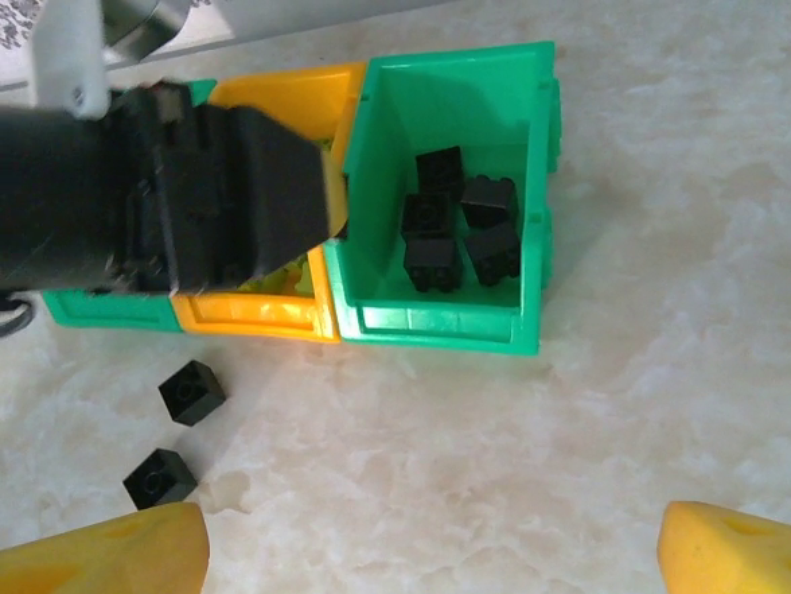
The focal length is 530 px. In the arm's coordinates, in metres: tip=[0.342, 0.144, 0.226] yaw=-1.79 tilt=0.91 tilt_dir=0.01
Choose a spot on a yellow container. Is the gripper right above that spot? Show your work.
Yellow container: pixel (315, 100)
Where the gripper would land: (544, 556)
Offset right in the picture ≈ -0.127 m
Offset up in the picture ≈ 0.297 m
Picture right, in the arm's axes = (cos(yaw), sin(yaw)) = (cos(-1.79), sin(-1.79)) = (-0.217, -0.976)
Picture up, in the arm's axes = (-sin(yaw), cos(yaw)) = (0.976, -0.217)
Move = offset right * picture right + offset up * picture up = -0.127 * (-0.217, -0.976) + 0.297 * (0.976, -0.217) = (0.317, 0.060) m
New position = tip + move = (0.342, 0.144) + (0.317, 0.060) = (0.659, 0.204) m
Length of the move = sqrt(0.317^2 + 0.060^2) = 0.323 m
Lined up (within 0.02 m)? 0.323 >= 0.02, so no
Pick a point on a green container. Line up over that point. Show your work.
Green container: pixel (488, 101)
Where the gripper would land: (544, 556)
Offset right in the picture ≈ -0.006 m
Offset up in the picture ≈ 0.277 m
Picture right, in the arm's axes = (cos(yaw), sin(yaw)) = (cos(-1.79), sin(-1.79)) = (-0.217, -0.976)
Picture up, in the arm's axes = (-sin(yaw), cos(yaw)) = (0.976, -0.217)
Move = offset right * picture right + offset up * picture up = -0.006 * (-0.217, -0.976) + 0.277 * (0.976, -0.217) = (0.272, -0.054) m
New position = tip + move = (0.342, 0.144) + (0.272, -0.054) = (0.614, 0.090) m
Length of the move = sqrt(0.272^2 + (-0.054)^2) = 0.277 m
Lined up before the move (within 0.02 m)? 0.277 >= 0.02, so no
